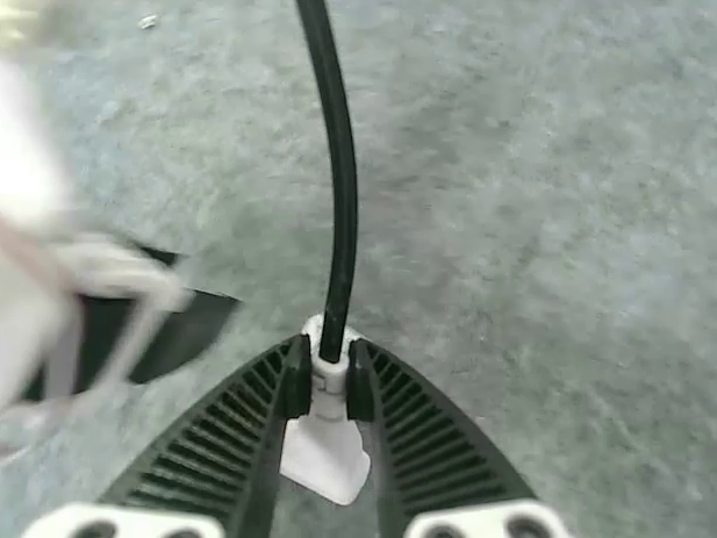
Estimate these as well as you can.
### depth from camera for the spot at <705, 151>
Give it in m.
It's roughly 0.205 m from the lens.

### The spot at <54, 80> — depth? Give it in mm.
Around 286 mm.

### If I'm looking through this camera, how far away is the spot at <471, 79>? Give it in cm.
23.6 cm, roughly.

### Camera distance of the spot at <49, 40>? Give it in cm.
It's about 29.6 cm away.

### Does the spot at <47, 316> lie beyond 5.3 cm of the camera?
Yes.

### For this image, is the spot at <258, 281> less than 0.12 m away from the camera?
No.

